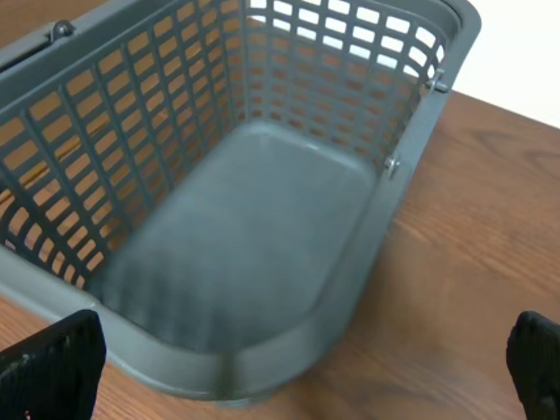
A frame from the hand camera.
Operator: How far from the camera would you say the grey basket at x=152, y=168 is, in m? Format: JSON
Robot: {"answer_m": 0.50}
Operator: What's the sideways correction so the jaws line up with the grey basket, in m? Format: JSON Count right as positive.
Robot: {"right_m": -0.18}
